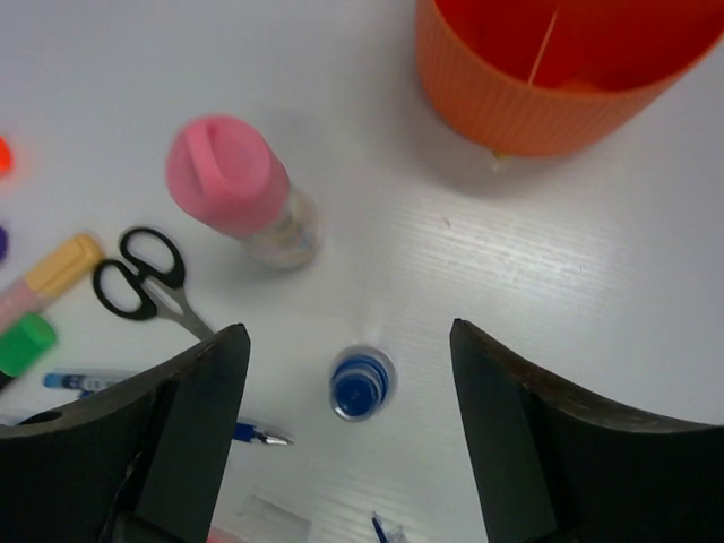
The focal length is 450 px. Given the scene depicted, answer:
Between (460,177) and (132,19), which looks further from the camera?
(132,19)

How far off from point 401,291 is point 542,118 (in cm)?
12.5

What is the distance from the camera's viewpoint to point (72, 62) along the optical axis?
12.35 inches

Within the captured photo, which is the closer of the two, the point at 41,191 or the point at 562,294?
the point at 562,294

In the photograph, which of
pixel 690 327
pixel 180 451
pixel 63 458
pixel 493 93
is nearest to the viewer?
pixel 63 458

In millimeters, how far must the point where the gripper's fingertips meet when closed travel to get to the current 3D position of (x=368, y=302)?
131

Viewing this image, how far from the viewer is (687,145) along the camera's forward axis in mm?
283

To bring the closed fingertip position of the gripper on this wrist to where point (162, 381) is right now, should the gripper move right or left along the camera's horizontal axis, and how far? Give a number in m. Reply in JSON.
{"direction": "left", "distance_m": 0.038}

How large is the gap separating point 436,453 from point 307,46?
0.915 ft

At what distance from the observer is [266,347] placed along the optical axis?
279 mm

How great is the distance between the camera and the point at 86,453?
0.214ft

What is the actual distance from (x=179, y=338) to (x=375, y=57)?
22.7cm

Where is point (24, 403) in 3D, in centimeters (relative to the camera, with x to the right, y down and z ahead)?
(-21.7, 8.2, 28.3)

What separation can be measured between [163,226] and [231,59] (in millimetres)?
125

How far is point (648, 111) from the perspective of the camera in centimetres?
28.7

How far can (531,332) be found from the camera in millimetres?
272

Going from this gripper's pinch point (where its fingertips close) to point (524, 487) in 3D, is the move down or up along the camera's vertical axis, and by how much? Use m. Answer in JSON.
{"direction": "down", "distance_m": 0.022}

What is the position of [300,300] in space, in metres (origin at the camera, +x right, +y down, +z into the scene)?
(-0.040, 0.016, 0.282)

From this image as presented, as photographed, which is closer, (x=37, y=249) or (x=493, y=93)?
(x=493, y=93)

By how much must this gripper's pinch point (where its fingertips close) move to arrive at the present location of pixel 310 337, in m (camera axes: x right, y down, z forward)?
(-0.028, 0.020, 0.130)

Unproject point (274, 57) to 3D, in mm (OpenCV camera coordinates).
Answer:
(-62, -150, 306)

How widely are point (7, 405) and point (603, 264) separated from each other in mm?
388

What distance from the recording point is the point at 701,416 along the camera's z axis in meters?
0.261

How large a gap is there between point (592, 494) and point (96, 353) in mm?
303

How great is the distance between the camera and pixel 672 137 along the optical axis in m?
0.285

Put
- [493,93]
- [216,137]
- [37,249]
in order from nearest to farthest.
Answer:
[216,137]
[493,93]
[37,249]

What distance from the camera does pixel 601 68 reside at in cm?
24.8
